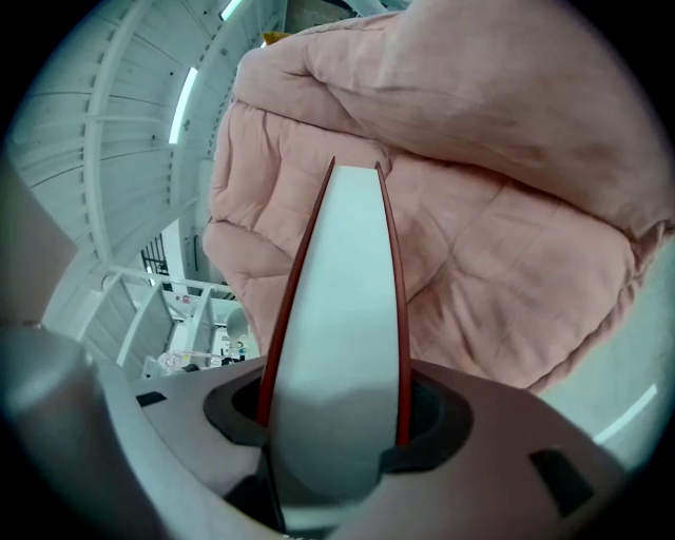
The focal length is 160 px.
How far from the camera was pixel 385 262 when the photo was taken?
97 millimetres

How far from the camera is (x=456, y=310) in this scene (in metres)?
0.168

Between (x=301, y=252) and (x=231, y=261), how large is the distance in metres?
0.451

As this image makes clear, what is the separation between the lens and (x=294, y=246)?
17.09 inches

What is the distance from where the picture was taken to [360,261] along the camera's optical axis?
0.318 ft

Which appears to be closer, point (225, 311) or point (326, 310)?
point (326, 310)

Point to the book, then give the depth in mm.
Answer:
(344, 273), 93 mm

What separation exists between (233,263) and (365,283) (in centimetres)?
47.6

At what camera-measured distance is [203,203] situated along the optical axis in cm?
337.6

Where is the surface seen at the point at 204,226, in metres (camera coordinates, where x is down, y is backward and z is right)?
(-1.391, -3.657, -3.808)

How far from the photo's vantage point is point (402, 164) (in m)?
0.222

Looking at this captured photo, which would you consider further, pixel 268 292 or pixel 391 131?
pixel 268 292

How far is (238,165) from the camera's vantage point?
0.345 meters

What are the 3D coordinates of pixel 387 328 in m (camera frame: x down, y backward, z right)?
(0.028, -0.078, 0.026)

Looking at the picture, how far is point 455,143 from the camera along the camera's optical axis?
0.338 feet

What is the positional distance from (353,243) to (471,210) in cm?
15.0

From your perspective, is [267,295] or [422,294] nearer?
[422,294]
